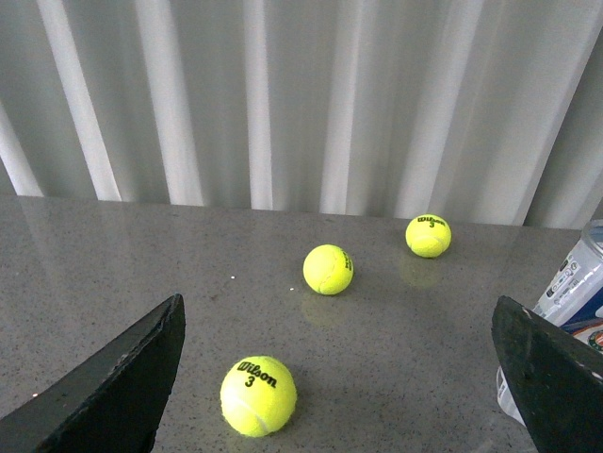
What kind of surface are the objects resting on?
A dark, speckled flat surface.
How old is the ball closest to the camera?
Can't tell from the photo.
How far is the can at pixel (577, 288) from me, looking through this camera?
283 mm
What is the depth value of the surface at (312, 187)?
701 mm
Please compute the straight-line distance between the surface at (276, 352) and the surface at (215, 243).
245 mm
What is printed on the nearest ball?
It has the word Wilson and the number 3 printed in black.
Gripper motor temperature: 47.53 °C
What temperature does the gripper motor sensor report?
The gripper motor temperature is 47.53 °C.
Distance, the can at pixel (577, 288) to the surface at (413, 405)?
190 mm
